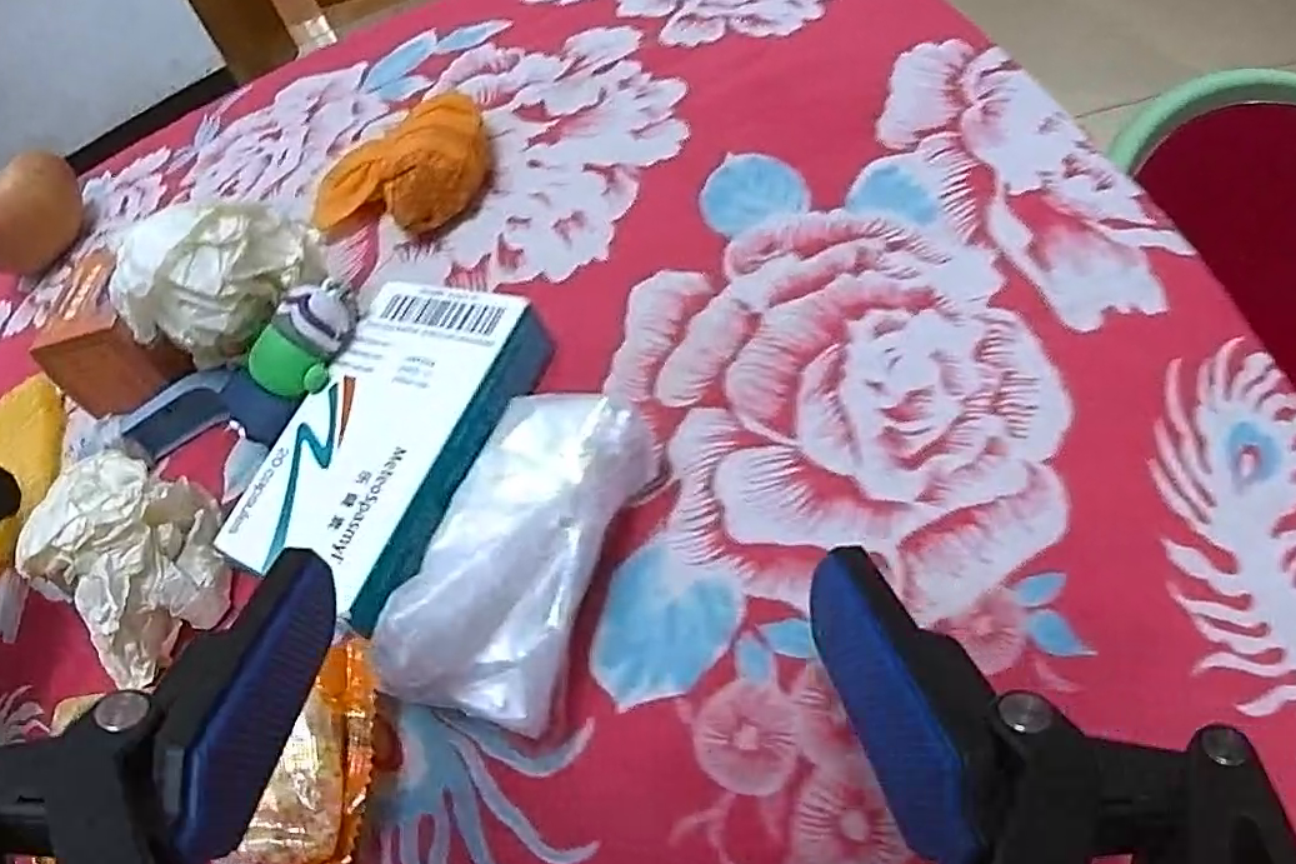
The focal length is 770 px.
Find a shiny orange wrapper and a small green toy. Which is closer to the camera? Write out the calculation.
Shiny orange wrapper: pixel (318, 777), depth ≈ 12.9 cm
Small green toy: pixel (293, 339), depth ≈ 18.8 cm
Comparison: 12.9 < 18.8
Answer: shiny orange wrapper
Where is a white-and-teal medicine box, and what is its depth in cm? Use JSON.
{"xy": [393, 452], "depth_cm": 16.9}
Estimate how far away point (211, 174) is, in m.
0.342
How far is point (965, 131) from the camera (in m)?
0.208
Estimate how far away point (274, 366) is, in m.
0.188
